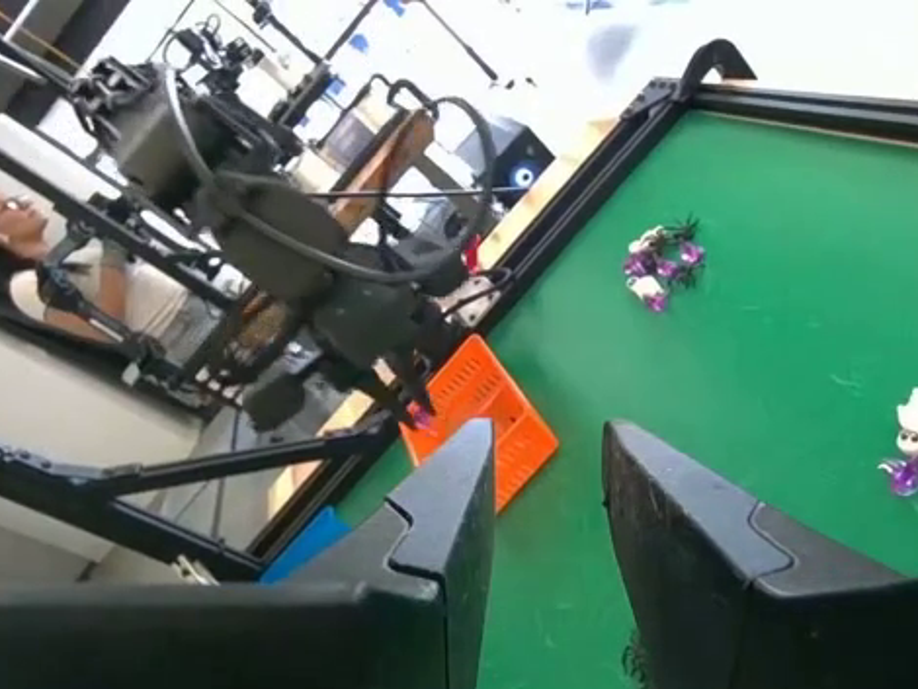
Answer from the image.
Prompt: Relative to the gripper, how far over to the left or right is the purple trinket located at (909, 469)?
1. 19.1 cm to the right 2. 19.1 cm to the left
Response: 1

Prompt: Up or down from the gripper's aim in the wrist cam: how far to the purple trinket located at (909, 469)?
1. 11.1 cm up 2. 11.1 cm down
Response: 2

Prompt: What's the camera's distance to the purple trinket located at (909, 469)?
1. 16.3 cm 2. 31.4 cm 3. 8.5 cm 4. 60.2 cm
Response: 2

